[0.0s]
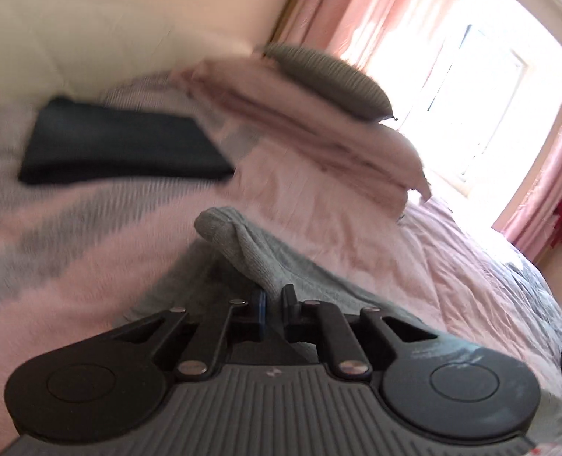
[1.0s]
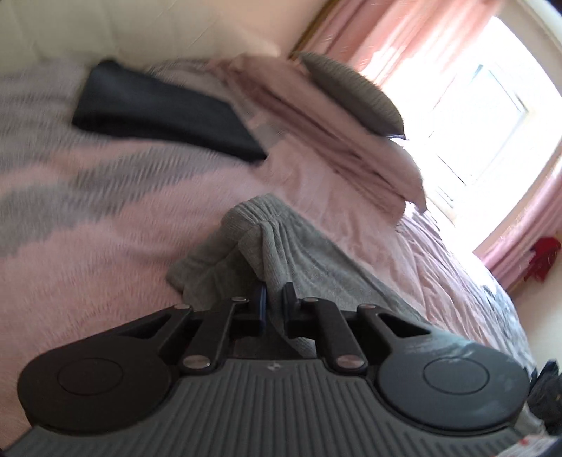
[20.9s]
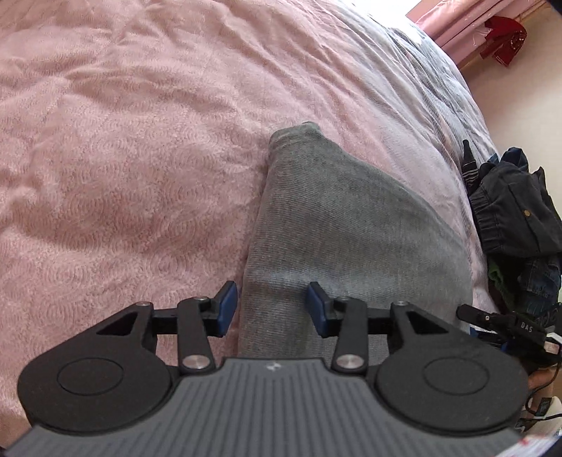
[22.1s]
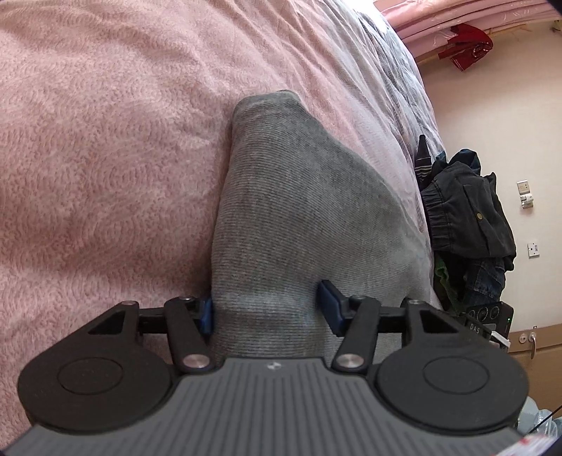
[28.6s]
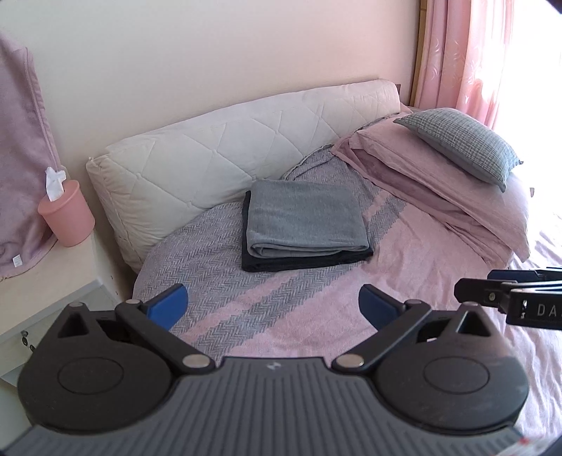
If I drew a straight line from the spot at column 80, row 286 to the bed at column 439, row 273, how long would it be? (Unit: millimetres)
885 mm or so.
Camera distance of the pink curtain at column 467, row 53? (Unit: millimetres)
Somewhere near 1032 mm.
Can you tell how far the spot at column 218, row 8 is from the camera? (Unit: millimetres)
Approximately 623 mm.
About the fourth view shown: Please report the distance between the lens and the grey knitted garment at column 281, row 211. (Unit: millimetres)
Around 129 mm.
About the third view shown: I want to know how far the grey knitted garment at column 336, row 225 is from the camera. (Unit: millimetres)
About 180 mm from the camera.
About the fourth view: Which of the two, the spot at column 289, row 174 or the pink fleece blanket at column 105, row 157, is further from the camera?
The spot at column 289, row 174 is further away.
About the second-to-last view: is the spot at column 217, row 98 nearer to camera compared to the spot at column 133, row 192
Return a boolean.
false
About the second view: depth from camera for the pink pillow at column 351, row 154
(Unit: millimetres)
697 mm, roughly.
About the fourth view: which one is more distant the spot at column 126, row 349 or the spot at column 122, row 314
The spot at column 122, row 314, it's more distant.
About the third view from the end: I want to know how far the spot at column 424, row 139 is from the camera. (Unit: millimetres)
392 mm from the camera.
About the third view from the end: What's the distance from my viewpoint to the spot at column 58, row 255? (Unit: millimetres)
Looks like 130 mm.
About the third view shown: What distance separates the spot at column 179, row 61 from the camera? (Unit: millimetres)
Estimated at 228 mm.
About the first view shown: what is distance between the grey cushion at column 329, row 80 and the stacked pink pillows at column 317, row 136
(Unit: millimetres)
The distance is about 160 mm.
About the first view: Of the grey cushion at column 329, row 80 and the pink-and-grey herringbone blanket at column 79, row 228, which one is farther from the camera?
The grey cushion is more distant.
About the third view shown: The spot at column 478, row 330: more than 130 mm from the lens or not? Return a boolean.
true
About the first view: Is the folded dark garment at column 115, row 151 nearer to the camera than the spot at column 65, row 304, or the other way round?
Going with the spot at column 65, row 304.
